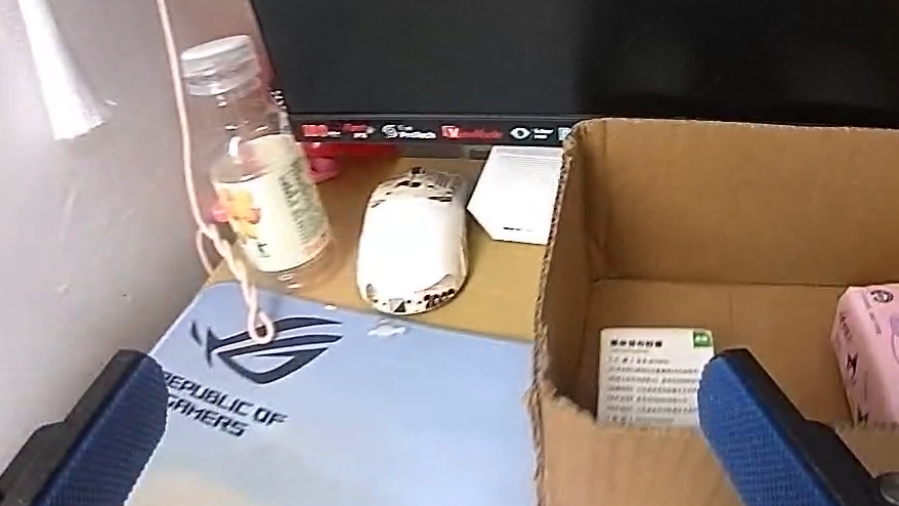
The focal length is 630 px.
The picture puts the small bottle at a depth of 334 millimeters.
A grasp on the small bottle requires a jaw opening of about 55 millimeters.
